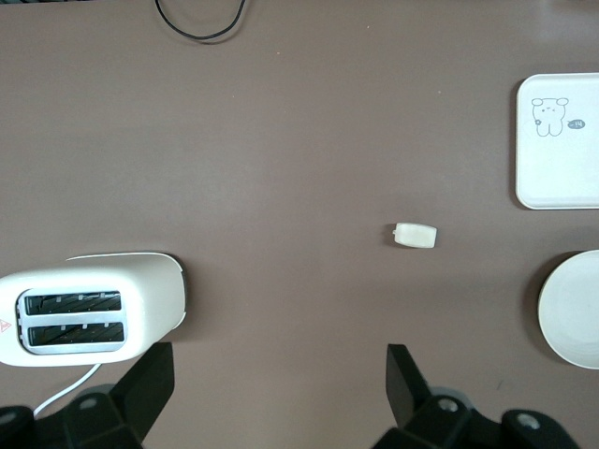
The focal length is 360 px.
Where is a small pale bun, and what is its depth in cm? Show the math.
Position in the image: (416, 237)
Opposite edges: (391, 232), (435, 238)
Size in the image = √((435 − 391)² + (238 − 232)²) = 44 px
Actual size ≈ 7.0 cm
Depth = focal length × actual size ÷ size in the image = 360 × 7.0 ÷ 44 = 57.3 cm
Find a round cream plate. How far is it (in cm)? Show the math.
Position in the image: (573, 310)
Opposite edges: (568, 259), (568, 361)
Size in the image = 361 − 259 = 102 px
Actual size ≈ 17.2 cm
Depth = focal length × actual size ÷ size in the image = 360 × 17.2 ÷ 102 = 60.7 cm
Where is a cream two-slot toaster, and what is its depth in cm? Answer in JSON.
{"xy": [89, 310], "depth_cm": 50.6}
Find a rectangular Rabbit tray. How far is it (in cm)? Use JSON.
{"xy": [559, 140], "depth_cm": 59.9}
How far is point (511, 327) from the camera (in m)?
0.62
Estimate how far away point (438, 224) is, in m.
0.61
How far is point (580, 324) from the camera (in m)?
0.61
